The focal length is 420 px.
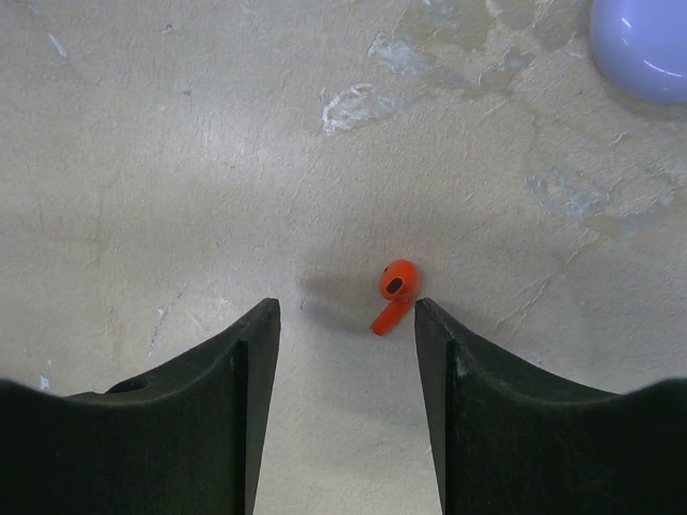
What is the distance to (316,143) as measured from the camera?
0.497ft

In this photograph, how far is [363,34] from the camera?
0.14 metres

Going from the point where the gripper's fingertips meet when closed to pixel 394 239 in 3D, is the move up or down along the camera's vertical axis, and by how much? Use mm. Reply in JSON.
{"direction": "up", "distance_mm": 24}

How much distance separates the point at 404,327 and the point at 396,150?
6.7 cm

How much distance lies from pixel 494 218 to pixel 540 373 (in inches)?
3.03

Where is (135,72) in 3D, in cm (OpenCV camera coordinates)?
(-8.0, -7.1, 15.5)

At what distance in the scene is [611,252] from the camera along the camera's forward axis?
14.6 centimetres

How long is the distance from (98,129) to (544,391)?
177 mm

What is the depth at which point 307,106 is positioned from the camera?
14.9cm

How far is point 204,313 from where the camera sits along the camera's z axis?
17.7cm

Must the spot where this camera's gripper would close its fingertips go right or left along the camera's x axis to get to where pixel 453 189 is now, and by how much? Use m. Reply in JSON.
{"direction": "right", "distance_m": 0.037}

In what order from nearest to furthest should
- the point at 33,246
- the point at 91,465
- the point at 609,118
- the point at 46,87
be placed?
the point at 91,465 < the point at 609,118 < the point at 46,87 < the point at 33,246

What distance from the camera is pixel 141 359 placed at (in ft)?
0.62

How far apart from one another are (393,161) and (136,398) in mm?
113

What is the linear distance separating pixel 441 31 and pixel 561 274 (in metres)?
0.09

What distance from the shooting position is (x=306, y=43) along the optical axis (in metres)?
0.14

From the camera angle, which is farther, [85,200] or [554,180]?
[85,200]

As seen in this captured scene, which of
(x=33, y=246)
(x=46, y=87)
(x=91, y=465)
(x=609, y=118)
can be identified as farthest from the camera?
(x=33, y=246)

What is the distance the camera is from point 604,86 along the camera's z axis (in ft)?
0.44

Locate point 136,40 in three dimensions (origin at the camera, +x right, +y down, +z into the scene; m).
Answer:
(-0.078, -0.081, 0.151)

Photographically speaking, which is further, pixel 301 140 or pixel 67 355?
pixel 67 355

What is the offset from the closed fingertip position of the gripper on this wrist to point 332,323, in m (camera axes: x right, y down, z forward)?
(-0.006, 0.008, 0.020)

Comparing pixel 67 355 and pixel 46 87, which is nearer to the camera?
pixel 46 87

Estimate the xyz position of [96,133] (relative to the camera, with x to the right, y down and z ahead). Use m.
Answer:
(-0.100, -0.051, 0.163)

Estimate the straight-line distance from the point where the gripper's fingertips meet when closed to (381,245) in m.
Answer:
0.03

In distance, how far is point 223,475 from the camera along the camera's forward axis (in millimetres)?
83

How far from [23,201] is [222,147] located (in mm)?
94
